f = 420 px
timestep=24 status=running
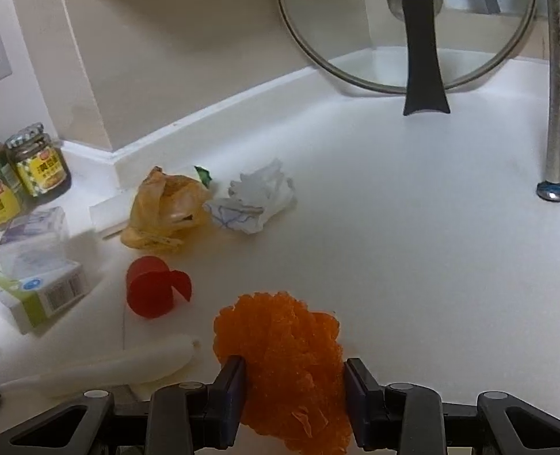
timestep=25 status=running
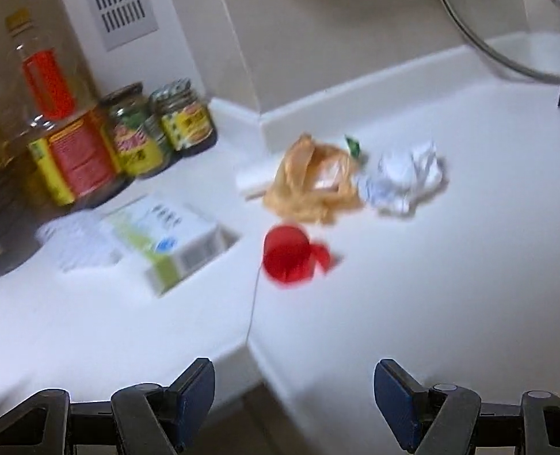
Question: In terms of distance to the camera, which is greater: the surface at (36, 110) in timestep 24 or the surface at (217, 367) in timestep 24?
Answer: The surface at (36, 110) in timestep 24.

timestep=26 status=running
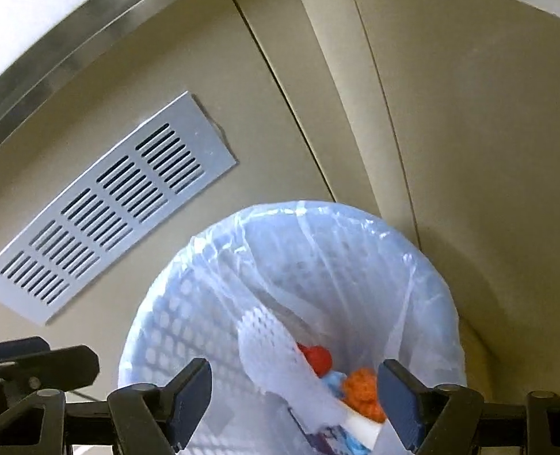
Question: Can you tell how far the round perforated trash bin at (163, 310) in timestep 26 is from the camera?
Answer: 33.7 centimeters.

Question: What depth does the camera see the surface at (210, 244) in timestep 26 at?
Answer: 34.1 centimeters.

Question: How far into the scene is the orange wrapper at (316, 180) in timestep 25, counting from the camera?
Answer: 33.7 centimeters.

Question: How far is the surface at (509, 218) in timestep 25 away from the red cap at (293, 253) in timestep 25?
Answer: 15.7 centimeters.

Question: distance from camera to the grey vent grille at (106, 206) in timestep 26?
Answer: 30.9 centimeters.

